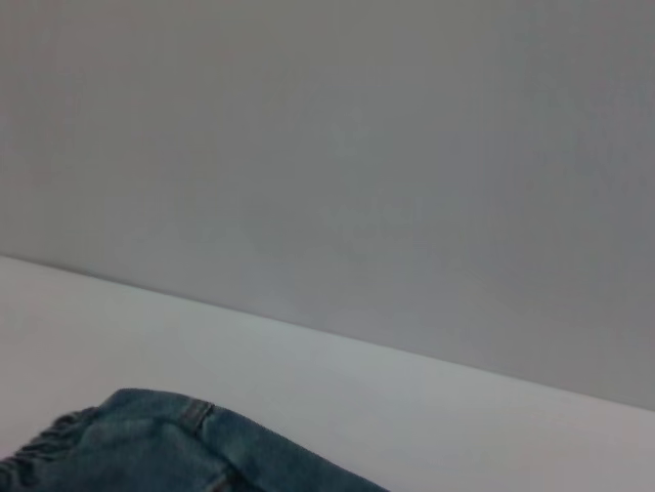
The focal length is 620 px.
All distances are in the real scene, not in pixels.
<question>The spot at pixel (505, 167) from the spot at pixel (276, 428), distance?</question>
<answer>8.0 inches</answer>
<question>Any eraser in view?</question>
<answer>No</answer>
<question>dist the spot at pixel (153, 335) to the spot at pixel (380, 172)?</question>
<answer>9.0 inches</answer>
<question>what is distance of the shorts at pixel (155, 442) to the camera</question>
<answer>13.3 inches</answer>
